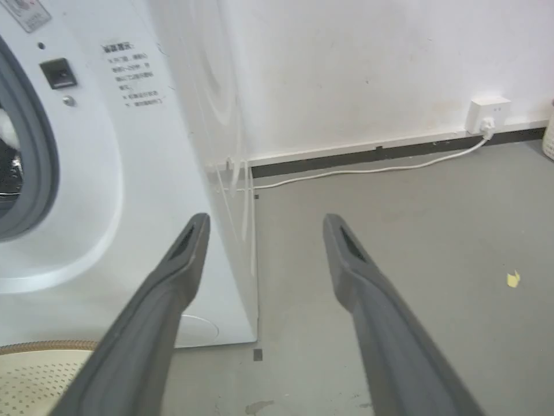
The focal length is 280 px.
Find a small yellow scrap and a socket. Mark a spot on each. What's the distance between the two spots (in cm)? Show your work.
Small yellow scrap: pixel (513, 278), depth ≈ 53.3 cm
Socket: pixel (490, 106), depth ≈ 74.7 cm
Gap across the image ≈ 43.3 cm
Depth gap = 74.7 - 53.3 = 21.4 cm
Straight-line distance = √(gap across the image² + depth gap²) = √(43.3² + 21.4²) = 48.3 cm
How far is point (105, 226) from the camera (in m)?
0.32
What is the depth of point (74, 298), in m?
0.39
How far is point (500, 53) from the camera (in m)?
0.69
